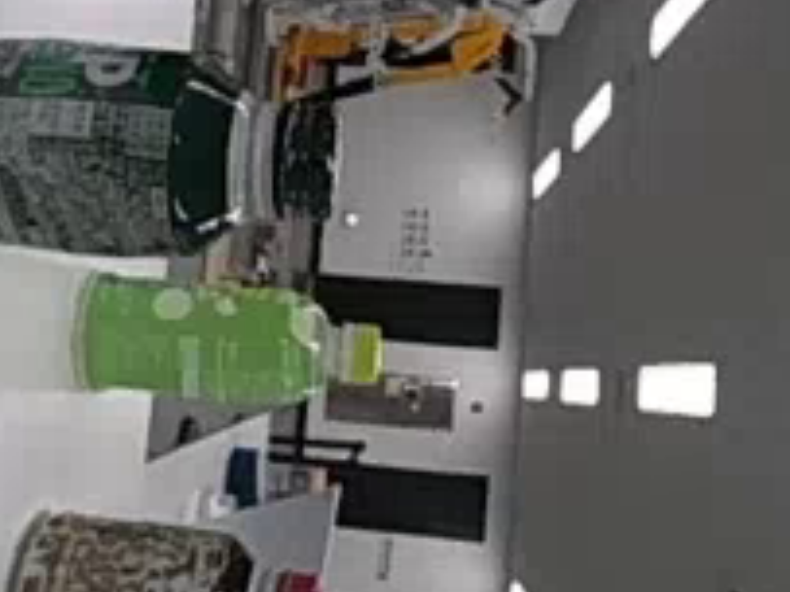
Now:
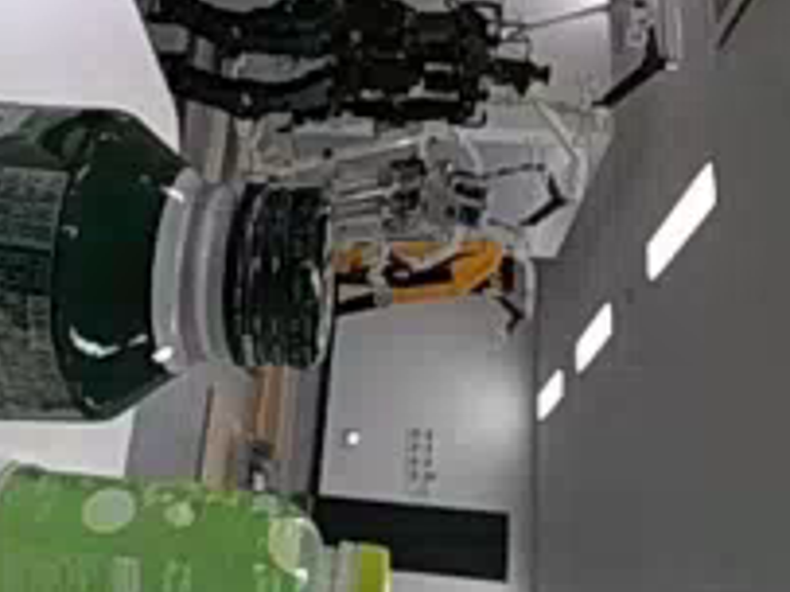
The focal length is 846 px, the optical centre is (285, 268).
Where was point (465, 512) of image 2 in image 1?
[458, 286]
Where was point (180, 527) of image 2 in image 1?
[227, 316]
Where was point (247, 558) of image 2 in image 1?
[275, 336]
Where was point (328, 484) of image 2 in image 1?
[328, 263]
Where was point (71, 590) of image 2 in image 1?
[150, 361]
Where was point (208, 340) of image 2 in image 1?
[261, 206]
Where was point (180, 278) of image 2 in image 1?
[244, 167]
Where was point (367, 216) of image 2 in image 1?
out of view
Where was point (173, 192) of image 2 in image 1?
[238, 104]
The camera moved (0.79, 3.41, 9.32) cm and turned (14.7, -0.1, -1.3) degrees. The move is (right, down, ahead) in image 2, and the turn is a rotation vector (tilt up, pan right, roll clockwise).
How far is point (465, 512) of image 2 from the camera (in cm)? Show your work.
In image 1: (458, 286)
Lens distortion: small
With the camera's turn undone = (458, 286) rotated by (-14.7, 0.1, 1.3) degrees = (464, 514)
Disparity in y = 514 - 512 = 2 px, too small to triangulate
Estimated depth ~ 659.4 cm
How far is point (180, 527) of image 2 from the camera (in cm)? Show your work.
In image 1: (227, 316)
Lens distortion: small
With the camera's turn undone = (227, 316) rotated by (-14.7, 0.1, 1.3) degrees = (222, 541)
Disparity in x = 222 - 180 = 42 px
Pixels from centre = 222 - 285 = -63 px
Depth = (focal length * move right - pixels from centre * move ahead) / disparity = (846 * 0.79 - (-63) * 9.32) / 42 = (668.34 - (-587.16)) / 42 = 1255.5 / 42 = 29.9 cm
